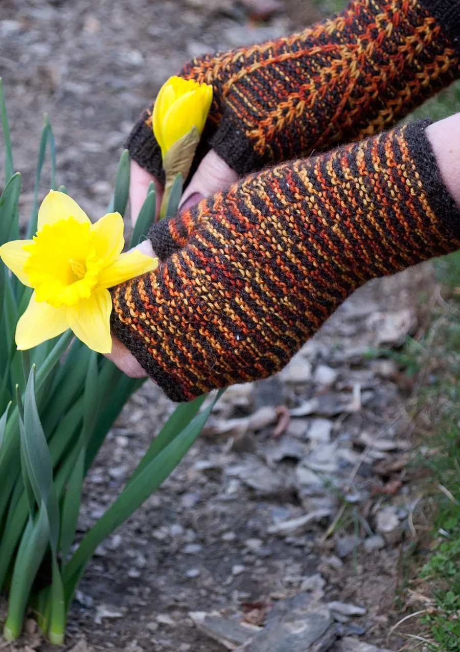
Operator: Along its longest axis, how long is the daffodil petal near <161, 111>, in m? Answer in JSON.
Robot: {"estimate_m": 0.043}
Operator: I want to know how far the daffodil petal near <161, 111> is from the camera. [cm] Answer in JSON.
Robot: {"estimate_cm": 64.6}
